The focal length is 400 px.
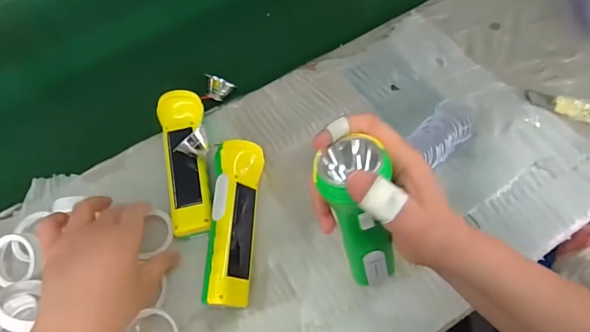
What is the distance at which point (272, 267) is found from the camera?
402 millimetres

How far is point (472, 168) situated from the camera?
17.49 inches

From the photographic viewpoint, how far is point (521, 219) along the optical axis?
0.407m

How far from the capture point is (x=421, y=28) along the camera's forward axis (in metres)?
0.535

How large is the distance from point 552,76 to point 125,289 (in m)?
0.528

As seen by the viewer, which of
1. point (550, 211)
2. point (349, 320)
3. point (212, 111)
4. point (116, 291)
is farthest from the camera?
point (212, 111)

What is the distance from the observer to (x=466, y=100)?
1.577 feet

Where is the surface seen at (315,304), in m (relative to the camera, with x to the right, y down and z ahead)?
(0.019, 0.133, 0.381)

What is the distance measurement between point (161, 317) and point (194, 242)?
0.252 ft

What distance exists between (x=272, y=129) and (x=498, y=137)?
262 millimetres

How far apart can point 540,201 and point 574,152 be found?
0.254 ft

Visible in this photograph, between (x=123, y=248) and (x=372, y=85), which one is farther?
(x=372, y=85)

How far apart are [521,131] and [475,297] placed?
234 mm

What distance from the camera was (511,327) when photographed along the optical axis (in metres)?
0.306

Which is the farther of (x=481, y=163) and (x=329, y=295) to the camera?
(x=481, y=163)

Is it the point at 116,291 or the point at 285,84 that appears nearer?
the point at 116,291

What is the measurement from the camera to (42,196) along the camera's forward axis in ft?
1.468

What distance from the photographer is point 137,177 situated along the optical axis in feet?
1.520

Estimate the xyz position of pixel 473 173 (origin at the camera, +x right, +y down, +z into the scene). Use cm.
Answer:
(19.8, 0.8, 44.1)

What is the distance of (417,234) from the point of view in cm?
25.6

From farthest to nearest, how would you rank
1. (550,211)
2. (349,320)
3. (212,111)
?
1. (212,111)
2. (550,211)
3. (349,320)

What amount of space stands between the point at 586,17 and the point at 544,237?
0.308 m

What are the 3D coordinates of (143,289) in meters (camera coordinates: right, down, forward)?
(-0.125, 0.102, 0.327)
